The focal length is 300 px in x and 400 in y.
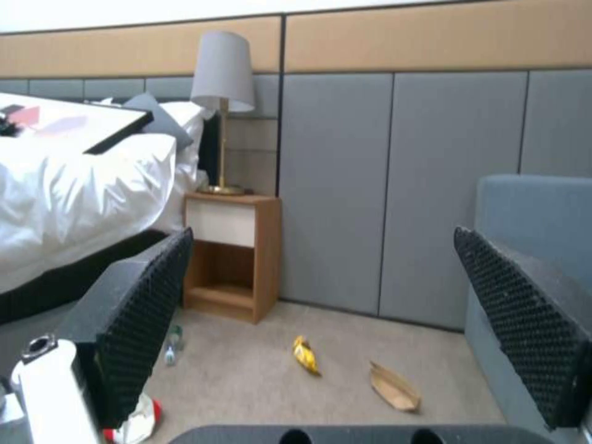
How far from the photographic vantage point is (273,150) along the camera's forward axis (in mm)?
1514

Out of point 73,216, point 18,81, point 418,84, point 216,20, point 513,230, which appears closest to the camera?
point 73,216

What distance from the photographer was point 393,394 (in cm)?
89.3

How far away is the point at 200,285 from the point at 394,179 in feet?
3.281

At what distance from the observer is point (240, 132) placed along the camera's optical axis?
5.050 feet

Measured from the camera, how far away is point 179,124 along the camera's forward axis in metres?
1.386

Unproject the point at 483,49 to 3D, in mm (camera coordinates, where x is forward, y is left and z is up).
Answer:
(1238, -781, 540)

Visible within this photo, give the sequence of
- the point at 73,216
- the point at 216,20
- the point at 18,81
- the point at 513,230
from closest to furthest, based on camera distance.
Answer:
the point at 73,216 → the point at 513,230 → the point at 216,20 → the point at 18,81

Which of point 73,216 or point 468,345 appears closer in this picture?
point 73,216

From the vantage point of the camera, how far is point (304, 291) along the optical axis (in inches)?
60.55

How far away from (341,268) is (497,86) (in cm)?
89.1

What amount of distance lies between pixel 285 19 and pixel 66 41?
4.408ft

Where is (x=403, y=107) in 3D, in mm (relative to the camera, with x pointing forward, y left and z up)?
(1338, -482, 382)

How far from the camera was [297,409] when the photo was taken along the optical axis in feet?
2.756

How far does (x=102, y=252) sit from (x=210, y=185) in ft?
2.115

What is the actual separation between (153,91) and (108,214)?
0.884 metres

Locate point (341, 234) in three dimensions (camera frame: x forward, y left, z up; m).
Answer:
(1.466, -0.221, -0.048)

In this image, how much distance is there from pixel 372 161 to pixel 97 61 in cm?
160.1

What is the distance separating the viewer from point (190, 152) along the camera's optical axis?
4.526 ft

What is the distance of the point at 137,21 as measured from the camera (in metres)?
1.653

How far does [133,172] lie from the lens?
1033 mm

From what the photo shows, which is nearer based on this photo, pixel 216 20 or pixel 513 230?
pixel 513 230

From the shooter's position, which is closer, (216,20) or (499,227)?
(499,227)
